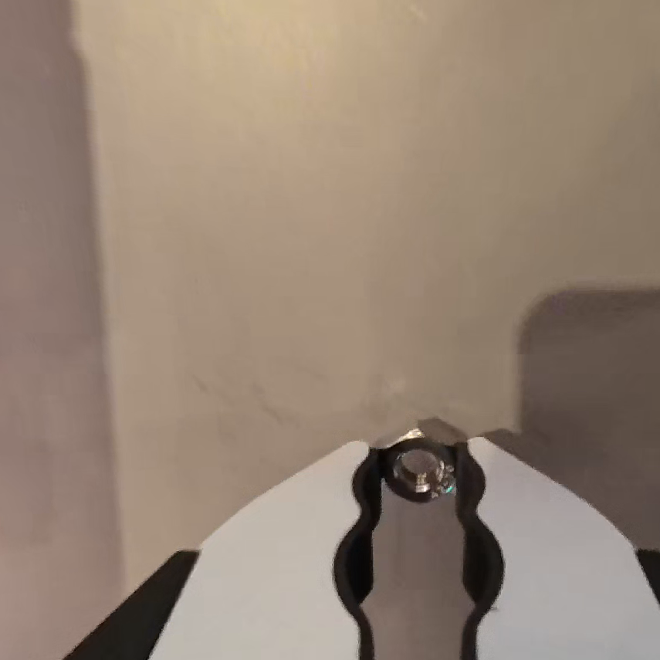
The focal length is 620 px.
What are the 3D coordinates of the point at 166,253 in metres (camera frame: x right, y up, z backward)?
(-0.034, 0.014, -0.153)

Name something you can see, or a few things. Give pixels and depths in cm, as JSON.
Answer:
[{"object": "small metal hex nut", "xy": [416, 470], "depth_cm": 13.8}, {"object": "grey table", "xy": [486, 73], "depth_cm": 13.4}]

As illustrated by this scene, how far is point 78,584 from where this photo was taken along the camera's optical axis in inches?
6.96

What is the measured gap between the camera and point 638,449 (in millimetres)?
141

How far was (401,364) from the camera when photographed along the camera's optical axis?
14.8cm

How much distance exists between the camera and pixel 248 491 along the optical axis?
0.531ft

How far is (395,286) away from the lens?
0.14 meters

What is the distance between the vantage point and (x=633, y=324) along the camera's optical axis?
0.14 meters

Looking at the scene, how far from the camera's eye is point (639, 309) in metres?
0.14

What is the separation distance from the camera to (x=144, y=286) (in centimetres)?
15.5

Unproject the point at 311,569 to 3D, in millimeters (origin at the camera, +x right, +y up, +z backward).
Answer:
(-3, -35, -86)

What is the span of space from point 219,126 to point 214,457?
74 mm
